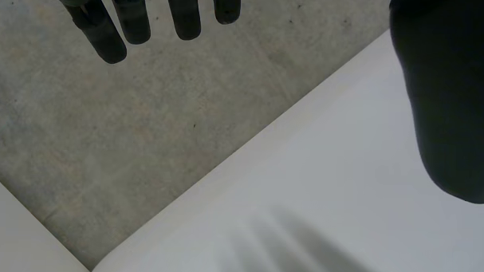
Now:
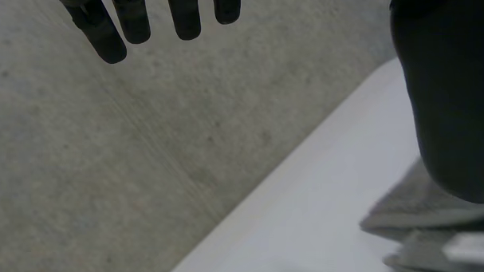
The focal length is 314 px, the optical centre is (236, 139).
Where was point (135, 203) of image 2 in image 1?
[217, 78]
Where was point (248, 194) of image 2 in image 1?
[322, 80]
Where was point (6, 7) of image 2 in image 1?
out of view
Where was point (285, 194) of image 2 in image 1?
[367, 73]
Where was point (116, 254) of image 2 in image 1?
[200, 120]
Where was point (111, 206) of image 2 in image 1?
[197, 78]
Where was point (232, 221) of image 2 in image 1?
[307, 101]
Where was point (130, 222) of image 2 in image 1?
[213, 95]
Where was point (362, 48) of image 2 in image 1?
out of view
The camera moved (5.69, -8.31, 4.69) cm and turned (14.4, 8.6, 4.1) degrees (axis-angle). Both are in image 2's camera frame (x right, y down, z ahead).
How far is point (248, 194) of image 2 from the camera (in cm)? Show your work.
Same point in image 1: (322, 80)
Lens distortion: small
Corrected for the turn = (322, 80) rotated by (-14.4, -8.6, -4.1) degrees = (270, 156)
Shift in y = 156 − 194 = -38 px
Pixels from centre = 156 − 139 = 17 px
Depth = (focal length × move down − pixels from centre × move ahead) ÷ shift = (314 × (-8.31) − 17 × 4.69) ÷ (-38) = (-2609.34 − 79.73) ÷ (-38) = -2689.07 ÷ (-38) = 70.8 cm
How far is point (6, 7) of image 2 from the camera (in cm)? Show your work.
Same point in image 1: out of view, so can't triangulate
Depth ≈ 58.9 cm
